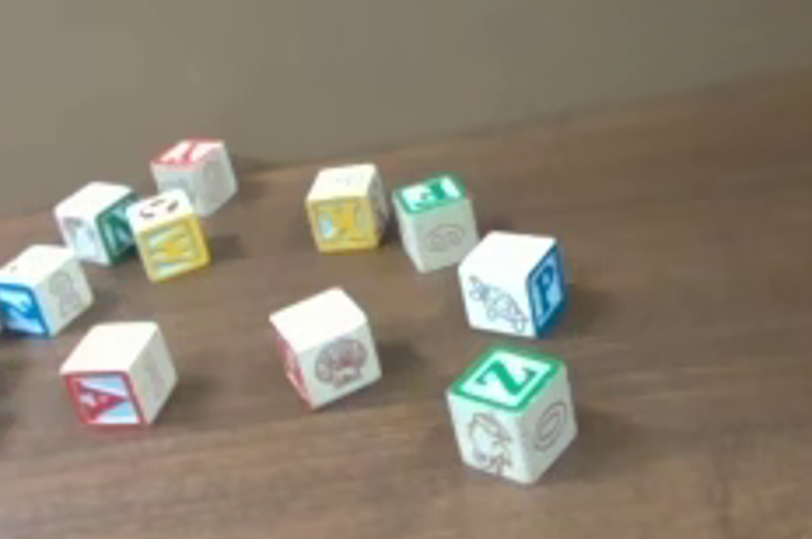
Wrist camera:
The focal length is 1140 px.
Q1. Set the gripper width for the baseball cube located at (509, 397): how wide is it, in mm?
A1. ~41 millimetres

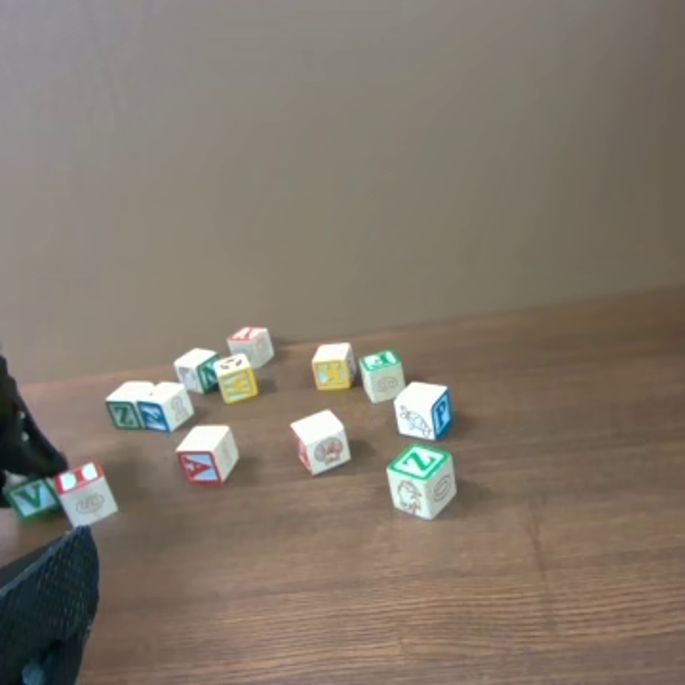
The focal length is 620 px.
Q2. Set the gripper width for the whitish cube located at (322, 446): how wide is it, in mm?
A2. ~34 millimetres

